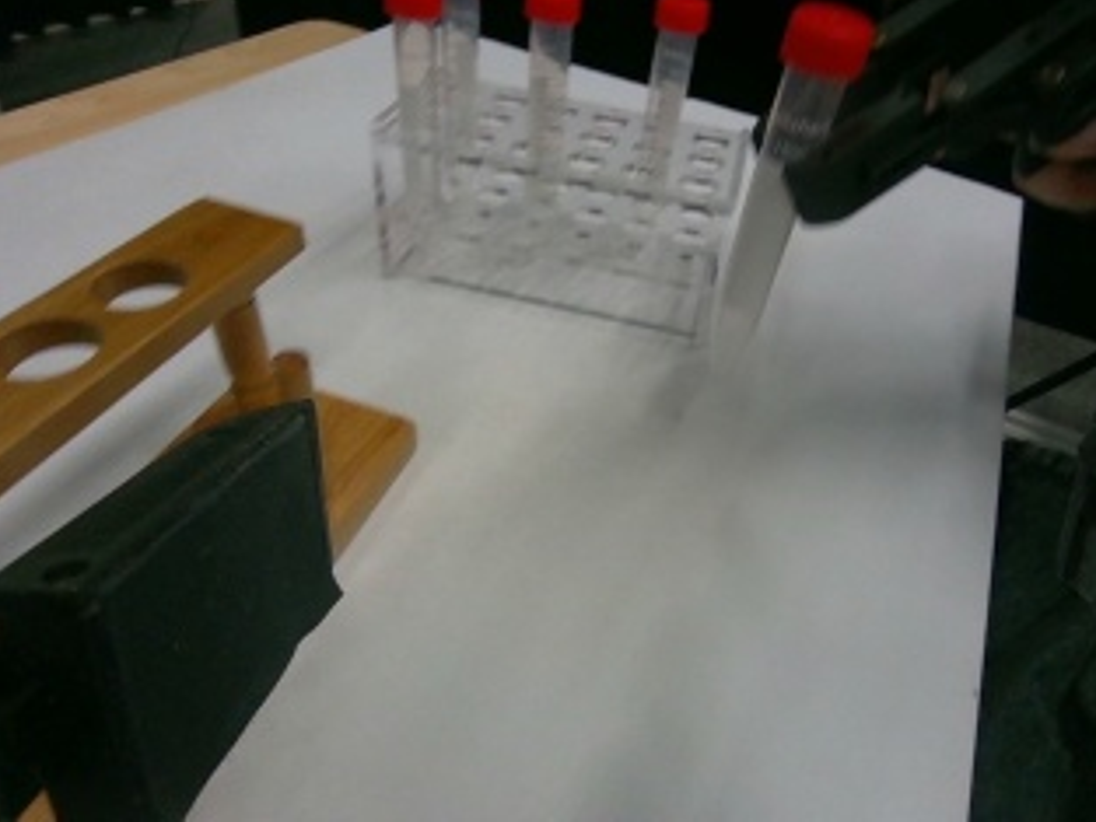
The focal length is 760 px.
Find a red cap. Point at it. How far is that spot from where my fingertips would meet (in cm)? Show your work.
Where the fingertips would meet: pixel (687, 453), depth: about 11.4 cm
Red cap: pixel (831, 33), depth: about 18.1 cm
Forward = object depth - fingertip depth = 18.1 - 11.4 = 6.7 cm
Right of the fingertips: about 4.0 cm
Down from the fingertips: about -9.6 cm
Total distance = sqrt(forward^2 + right^2 + down^2) = sqrt(6.7^2 + 4.0^2 + (-9.6)^2) = 12.4 cm
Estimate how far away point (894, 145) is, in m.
0.201
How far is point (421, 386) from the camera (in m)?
0.307
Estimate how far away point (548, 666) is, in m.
0.225
